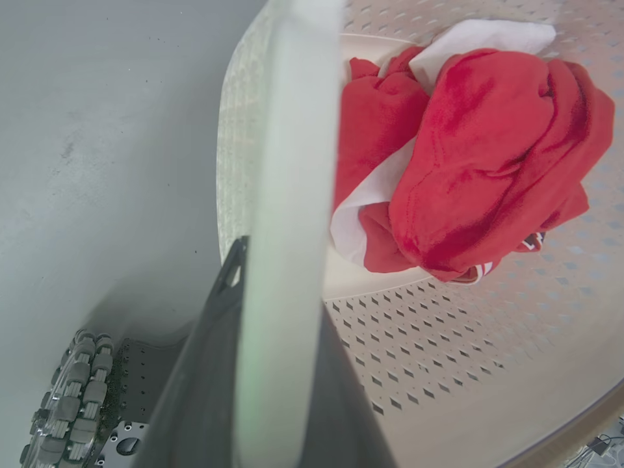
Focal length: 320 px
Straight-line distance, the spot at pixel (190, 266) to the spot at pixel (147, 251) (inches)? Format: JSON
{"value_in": 2.6}

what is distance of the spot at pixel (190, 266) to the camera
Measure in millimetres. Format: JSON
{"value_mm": 458}

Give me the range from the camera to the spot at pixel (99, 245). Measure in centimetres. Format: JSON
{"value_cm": 39.0}

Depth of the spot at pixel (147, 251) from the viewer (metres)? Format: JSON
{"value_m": 0.422}

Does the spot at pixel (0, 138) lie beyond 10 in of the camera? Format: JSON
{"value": true}

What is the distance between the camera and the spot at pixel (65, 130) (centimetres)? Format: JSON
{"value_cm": 33.8}

